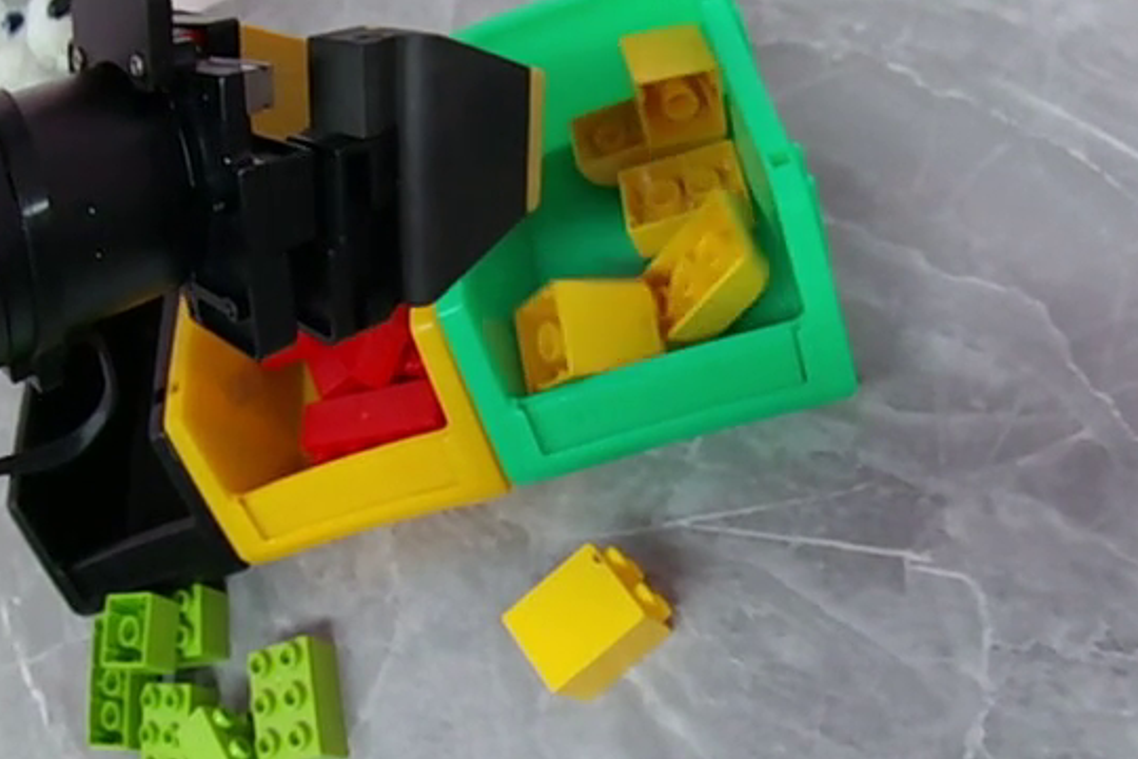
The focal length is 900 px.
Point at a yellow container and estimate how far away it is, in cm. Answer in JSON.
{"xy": [344, 471], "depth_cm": 31.3}
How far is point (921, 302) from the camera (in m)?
0.306
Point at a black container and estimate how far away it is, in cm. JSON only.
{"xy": [110, 502], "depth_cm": 40.0}
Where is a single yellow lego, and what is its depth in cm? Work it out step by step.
Location: (589, 618)
Opposite edges: (533, 668), (644, 576)
Span in the image = sqrt((644 - 533)**2 + (668 - 576)**2) = 144 px
Real span ~ 4.6 cm
Depth = focal length * real span / span in the image = 900 * 4.6 / 144 = 28.8 cm
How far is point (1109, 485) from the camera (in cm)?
26.0
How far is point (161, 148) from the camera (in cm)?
15.4
